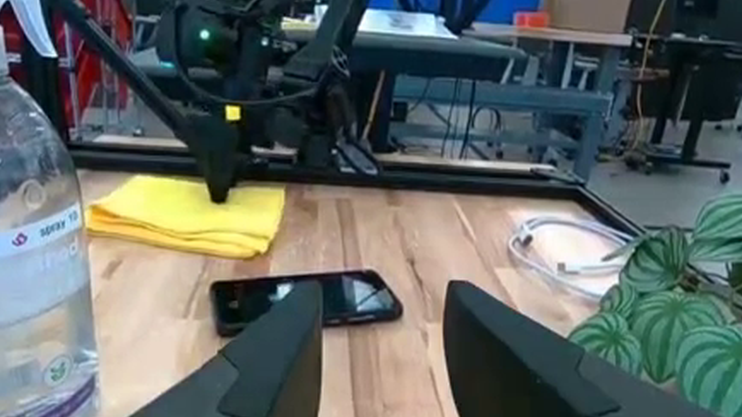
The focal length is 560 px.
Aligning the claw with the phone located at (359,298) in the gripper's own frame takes 10mm right and 171mm down.
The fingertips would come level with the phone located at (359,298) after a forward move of 311mm.
